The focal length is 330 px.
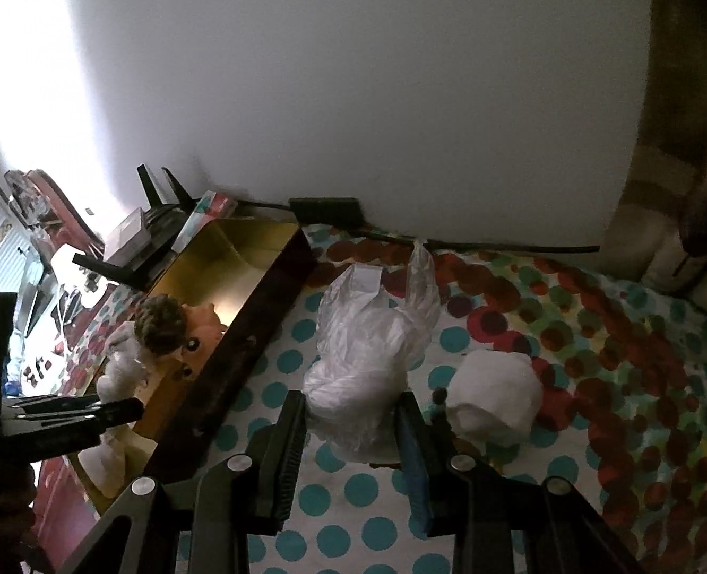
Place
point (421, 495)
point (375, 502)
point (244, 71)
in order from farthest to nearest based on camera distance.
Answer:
point (244, 71) → point (375, 502) → point (421, 495)

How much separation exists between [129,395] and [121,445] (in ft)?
0.331

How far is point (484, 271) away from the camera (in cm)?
28.6

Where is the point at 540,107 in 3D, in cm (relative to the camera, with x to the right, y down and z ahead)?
(14.1, -14.0, 19.3)

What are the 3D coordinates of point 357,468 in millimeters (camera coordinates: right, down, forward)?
(3, 127, 205)

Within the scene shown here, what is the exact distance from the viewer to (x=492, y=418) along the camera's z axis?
6.50 inches

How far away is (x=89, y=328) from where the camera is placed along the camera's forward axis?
1.377 ft

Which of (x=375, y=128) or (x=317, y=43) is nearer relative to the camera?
(x=317, y=43)

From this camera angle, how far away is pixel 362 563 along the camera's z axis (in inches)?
6.19

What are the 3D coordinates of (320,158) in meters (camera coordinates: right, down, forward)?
(-0.036, -0.142, 0.340)

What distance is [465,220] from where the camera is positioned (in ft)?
1.015

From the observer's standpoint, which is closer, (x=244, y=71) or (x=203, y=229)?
(x=244, y=71)

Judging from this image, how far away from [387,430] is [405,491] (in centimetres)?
11.7

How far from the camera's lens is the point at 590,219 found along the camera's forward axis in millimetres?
232

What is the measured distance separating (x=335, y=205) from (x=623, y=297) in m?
0.326

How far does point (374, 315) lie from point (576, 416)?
18.3cm

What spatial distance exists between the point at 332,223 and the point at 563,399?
313 millimetres

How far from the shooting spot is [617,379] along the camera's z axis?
0.186 meters

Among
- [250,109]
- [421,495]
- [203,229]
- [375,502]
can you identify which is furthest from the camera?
[203,229]

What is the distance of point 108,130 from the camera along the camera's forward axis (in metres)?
0.451

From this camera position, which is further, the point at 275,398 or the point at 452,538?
the point at 275,398

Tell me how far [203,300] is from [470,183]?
320 millimetres

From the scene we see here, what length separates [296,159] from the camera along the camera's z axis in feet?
1.167
